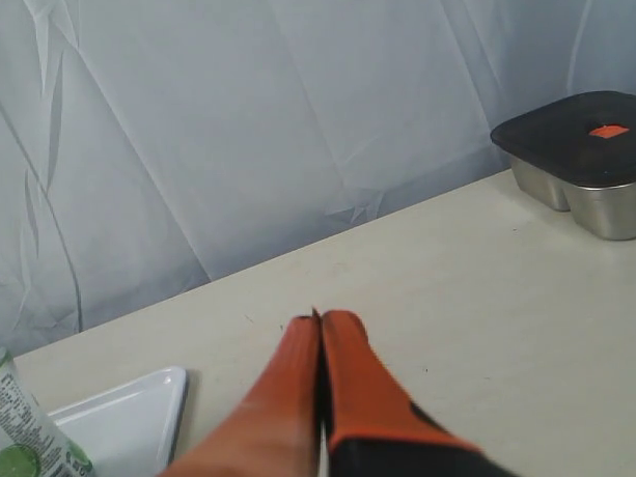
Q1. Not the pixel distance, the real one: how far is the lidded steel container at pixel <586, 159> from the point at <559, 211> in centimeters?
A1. 8.1

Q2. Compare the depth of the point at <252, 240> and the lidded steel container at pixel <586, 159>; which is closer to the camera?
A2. lidded steel container at pixel <586, 159>

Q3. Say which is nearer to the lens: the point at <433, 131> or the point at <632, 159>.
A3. point at <632, 159>

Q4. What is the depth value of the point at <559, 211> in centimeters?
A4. 55.8

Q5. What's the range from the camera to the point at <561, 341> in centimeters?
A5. 40.0

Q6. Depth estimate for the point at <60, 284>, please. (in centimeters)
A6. 77.8

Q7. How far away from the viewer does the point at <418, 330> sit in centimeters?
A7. 47.2

